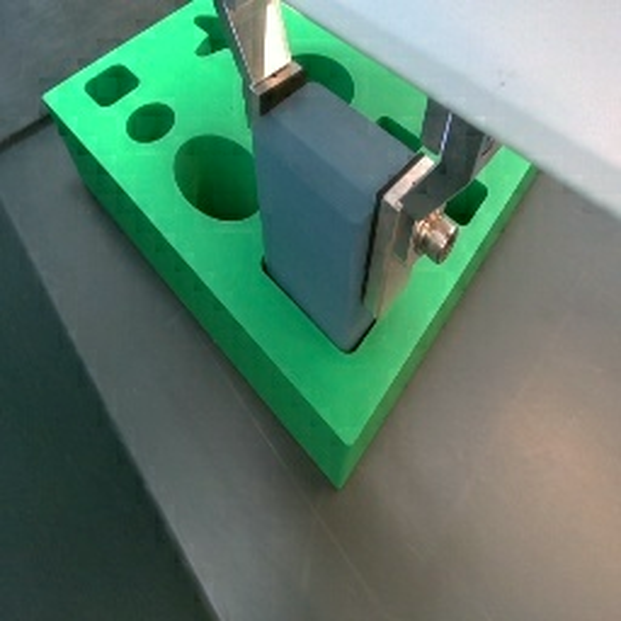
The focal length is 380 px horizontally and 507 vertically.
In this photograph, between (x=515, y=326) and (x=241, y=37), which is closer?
(x=241, y=37)

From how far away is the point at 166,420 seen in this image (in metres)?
0.192

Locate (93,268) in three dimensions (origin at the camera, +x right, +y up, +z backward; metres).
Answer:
(-0.128, 0.021, -0.231)

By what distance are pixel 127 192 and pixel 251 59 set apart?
9.8cm

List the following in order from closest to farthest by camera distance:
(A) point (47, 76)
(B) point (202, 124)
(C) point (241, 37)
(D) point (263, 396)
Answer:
(C) point (241, 37) → (D) point (263, 396) → (B) point (202, 124) → (A) point (47, 76)

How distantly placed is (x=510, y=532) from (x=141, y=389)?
0.611 feet

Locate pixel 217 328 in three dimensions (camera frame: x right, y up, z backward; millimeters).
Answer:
(-43, -6, -190)

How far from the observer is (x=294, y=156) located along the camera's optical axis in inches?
4.77

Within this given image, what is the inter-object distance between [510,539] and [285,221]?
0.479 feet

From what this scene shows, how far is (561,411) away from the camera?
0.195m

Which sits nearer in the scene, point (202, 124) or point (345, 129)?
point (345, 129)

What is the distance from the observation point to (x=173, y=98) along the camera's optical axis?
220mm

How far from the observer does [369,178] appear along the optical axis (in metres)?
0.113

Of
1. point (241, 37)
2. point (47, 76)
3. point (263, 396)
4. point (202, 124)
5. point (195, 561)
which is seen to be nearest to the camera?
point (241, 37)

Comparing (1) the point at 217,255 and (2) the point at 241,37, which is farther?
(1) the point at 217,255

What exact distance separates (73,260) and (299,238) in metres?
0.171

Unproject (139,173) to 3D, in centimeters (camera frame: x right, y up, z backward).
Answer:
(-8.4, 5.4, -19.5)

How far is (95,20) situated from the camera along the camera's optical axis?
292 millimetres

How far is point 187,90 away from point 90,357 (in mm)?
128

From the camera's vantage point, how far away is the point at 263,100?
12.7cm

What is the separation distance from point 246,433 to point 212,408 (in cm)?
2.1

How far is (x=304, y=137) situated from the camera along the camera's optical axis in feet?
0.401

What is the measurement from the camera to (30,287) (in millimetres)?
213
